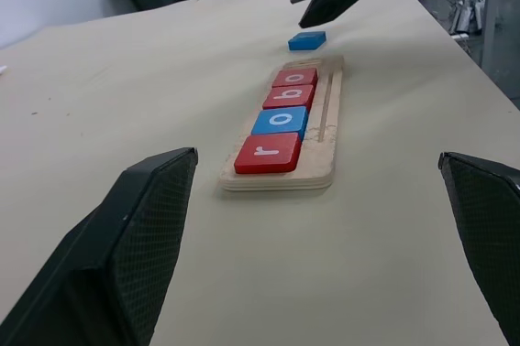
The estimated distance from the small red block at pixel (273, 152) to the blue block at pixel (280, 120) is 35 millimeters.
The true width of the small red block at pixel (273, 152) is 33 millimeters.
